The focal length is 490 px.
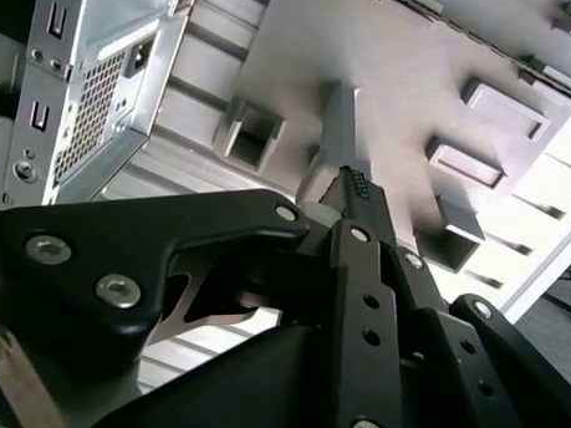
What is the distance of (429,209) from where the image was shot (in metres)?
0.380

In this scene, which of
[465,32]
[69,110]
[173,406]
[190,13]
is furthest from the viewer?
[190,13]

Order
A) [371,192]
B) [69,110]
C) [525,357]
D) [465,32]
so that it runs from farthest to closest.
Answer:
[465,32] > [69,110] > [371,192] > [525,357]

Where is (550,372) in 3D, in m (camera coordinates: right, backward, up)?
(0.057, -0.101, -0.034)

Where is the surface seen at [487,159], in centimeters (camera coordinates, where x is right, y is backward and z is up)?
(14.8, -35.3, 4.0)

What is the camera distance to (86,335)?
7.2 centimetres

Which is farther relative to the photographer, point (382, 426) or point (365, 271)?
point (365, 271)

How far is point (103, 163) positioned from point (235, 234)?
23.7 cm

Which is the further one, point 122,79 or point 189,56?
point 189,56

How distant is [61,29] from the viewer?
0.574 feet

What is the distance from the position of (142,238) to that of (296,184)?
11.59 inches

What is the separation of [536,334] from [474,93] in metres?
1.401

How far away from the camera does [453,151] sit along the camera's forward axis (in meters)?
0.344

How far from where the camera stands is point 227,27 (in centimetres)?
33.5

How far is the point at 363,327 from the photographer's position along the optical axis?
0.286 feet

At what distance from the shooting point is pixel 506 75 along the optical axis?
0.323 meters

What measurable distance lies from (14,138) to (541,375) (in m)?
0.198

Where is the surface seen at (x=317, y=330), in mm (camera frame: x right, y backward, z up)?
(6, -93, -22)

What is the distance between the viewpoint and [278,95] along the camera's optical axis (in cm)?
34.8

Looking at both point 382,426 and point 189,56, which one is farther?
point 189,56

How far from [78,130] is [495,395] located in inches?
9.67

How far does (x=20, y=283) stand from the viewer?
7.3cm

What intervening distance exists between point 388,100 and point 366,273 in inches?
10.12
